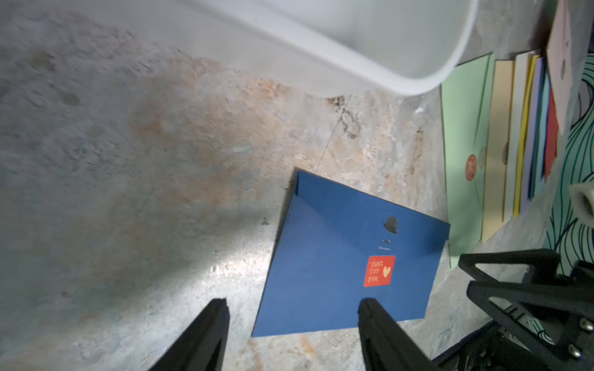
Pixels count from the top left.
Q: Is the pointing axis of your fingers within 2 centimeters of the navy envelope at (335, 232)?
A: Nope.
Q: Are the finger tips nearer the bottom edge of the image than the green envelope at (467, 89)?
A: Yep.
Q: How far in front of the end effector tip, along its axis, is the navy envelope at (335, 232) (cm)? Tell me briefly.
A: 6.8 centimeters from the fingertips.
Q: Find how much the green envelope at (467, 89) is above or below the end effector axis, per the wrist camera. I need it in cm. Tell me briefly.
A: Should be 7.7 centimeters up.
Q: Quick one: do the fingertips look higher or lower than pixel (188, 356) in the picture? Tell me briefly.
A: In the picture, the fingertips appear higher than pixel (188, 356).
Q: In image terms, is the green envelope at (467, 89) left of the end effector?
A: Nope.
